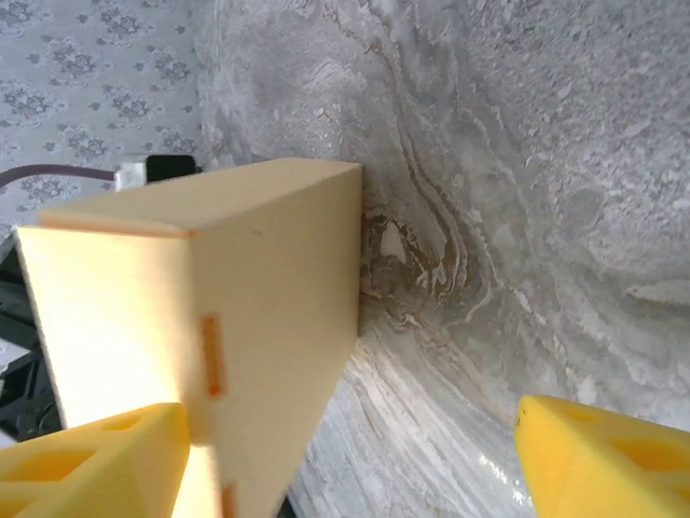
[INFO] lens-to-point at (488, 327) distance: 6.0 inches
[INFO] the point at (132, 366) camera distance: 3.8 inches
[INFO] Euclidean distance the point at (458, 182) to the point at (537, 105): 1.6 inches
